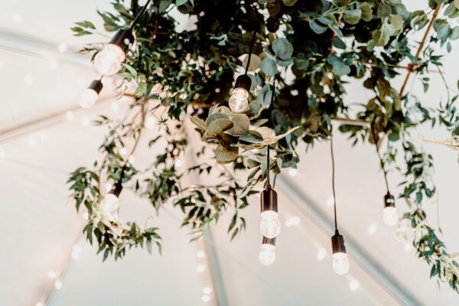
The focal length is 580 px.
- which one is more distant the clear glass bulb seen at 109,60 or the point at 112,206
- That's the point at 112,206.
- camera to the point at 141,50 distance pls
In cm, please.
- About 142.7 cm.
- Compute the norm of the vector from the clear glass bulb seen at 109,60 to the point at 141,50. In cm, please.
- My estimate is 41.4 cm.
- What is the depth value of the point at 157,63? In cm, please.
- I'd say 147.8 cm.
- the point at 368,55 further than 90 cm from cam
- yep
